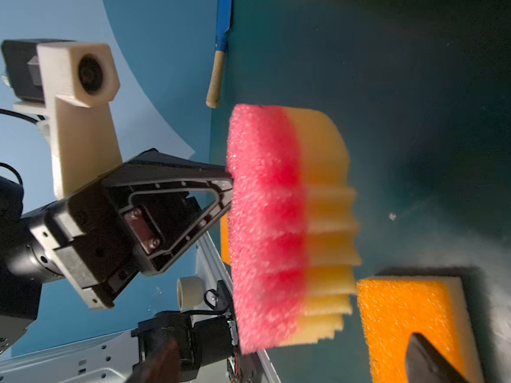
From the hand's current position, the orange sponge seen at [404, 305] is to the right.
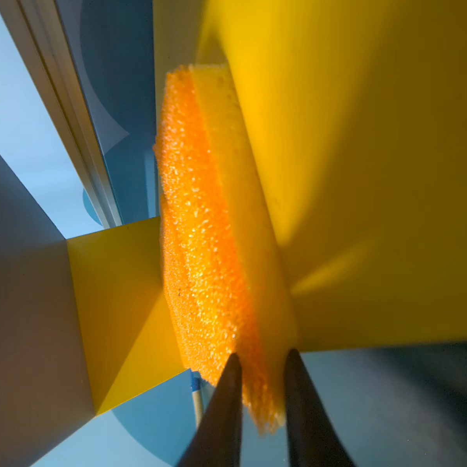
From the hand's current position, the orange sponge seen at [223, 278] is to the left.
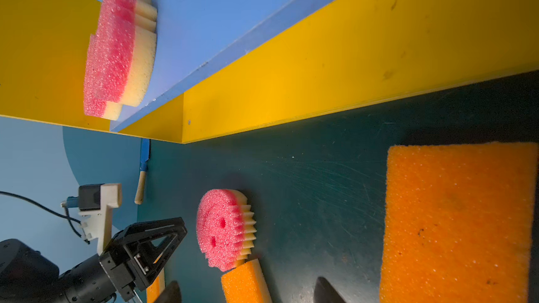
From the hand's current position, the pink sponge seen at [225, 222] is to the left.
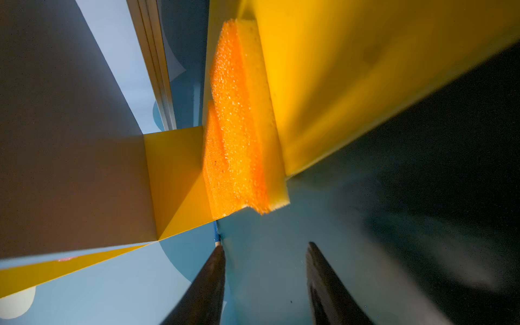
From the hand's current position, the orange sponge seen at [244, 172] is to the left.
